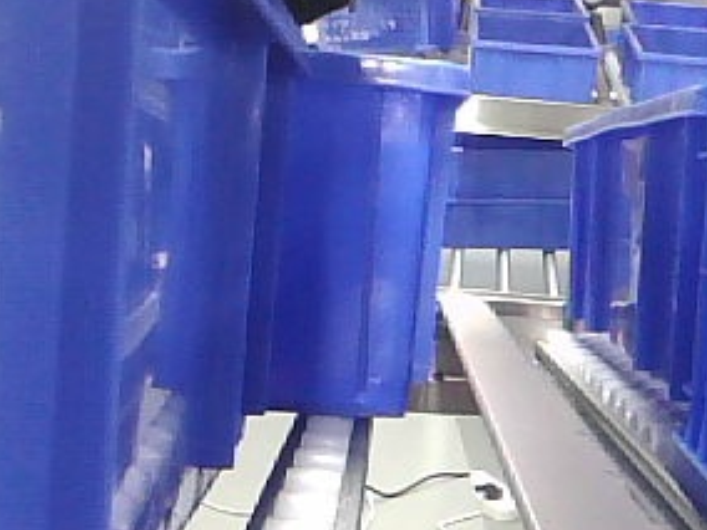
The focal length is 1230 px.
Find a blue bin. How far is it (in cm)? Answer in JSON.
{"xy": [359, 128], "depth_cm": 58.4}
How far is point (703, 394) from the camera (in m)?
0.470
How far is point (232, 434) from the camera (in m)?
0.484
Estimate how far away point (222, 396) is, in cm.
45.5
